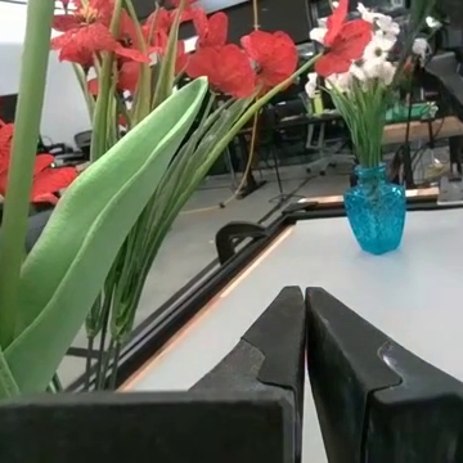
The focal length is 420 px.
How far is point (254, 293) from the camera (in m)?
0.567
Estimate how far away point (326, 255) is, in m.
0.636
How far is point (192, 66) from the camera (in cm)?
19.4
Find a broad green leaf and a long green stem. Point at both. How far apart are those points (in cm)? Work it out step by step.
Broad green leaf: pixel (70, 261), depth ≈ 10.5 cm
Long green stem: pixel (32, 59), depth ≈ 10.2 cm
Offset across the image ≈ 5.1 cm
Depth offset = 10.5 − 10.2 = 0.3 cm
Straight-line distance = √(offset across the image² + depth offset²) = √(5.1² + 0.3²) = 5.1 cm
